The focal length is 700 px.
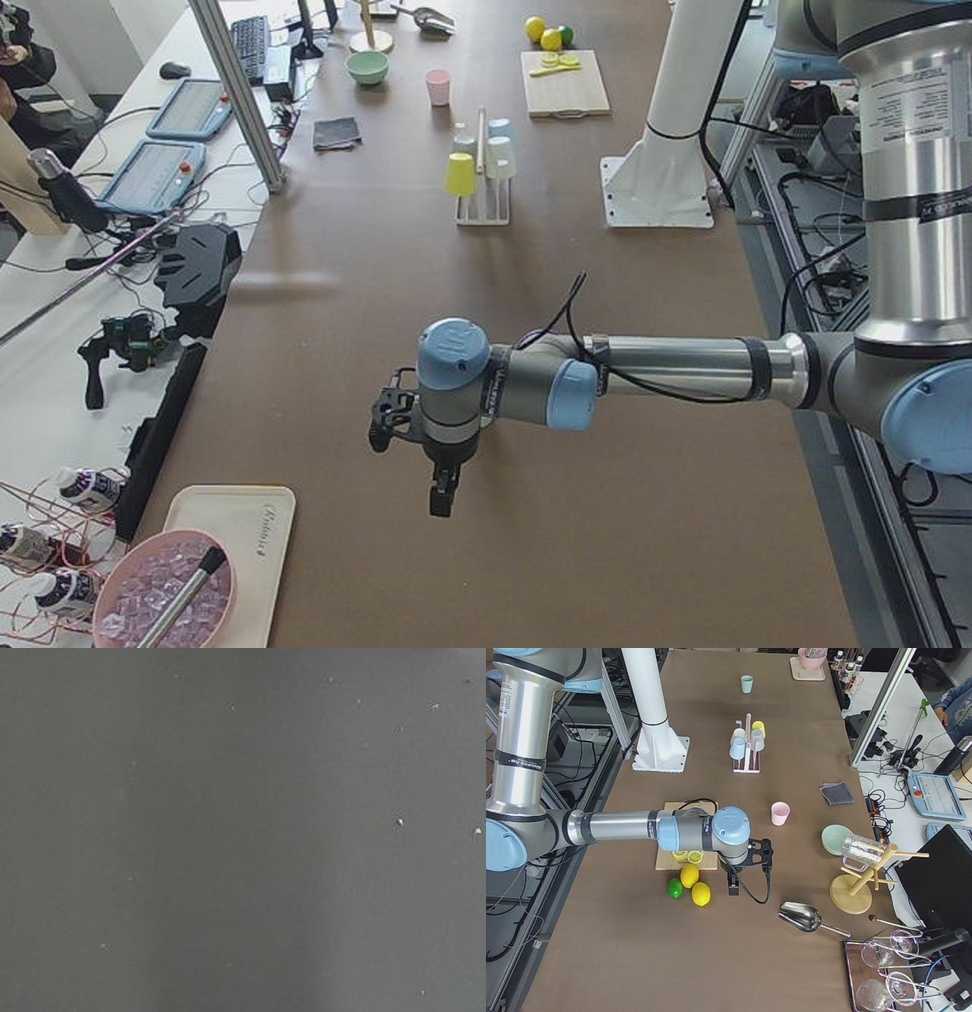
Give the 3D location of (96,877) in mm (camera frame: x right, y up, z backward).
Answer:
(-79, -25, -394)

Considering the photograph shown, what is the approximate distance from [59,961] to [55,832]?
0.070 metres

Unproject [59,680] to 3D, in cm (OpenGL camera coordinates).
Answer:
(-10.0, 8.3, -39.2)

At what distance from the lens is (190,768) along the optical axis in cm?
38.1

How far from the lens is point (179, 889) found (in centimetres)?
38.6

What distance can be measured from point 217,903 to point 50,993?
0.345ft

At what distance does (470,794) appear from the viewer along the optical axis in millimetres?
354

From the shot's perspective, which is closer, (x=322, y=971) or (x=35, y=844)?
(x=322, y=971)

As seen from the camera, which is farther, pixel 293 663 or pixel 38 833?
pixel 38 833

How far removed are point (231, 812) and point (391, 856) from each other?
0.088 m

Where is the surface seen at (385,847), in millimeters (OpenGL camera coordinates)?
(74, -9, -364)

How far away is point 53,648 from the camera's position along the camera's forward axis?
39.2 centimetres

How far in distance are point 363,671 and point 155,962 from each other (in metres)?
0.192

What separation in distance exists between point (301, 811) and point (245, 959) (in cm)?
8.5

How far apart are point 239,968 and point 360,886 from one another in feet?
0.256

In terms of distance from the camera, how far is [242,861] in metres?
0.379

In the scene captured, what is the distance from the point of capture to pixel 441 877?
0.359 meters

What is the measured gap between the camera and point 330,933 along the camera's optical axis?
0.372 m

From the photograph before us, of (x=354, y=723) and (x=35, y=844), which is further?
(x=35, y=844)

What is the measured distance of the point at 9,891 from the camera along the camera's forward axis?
404mm

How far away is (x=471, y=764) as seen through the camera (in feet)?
1.158
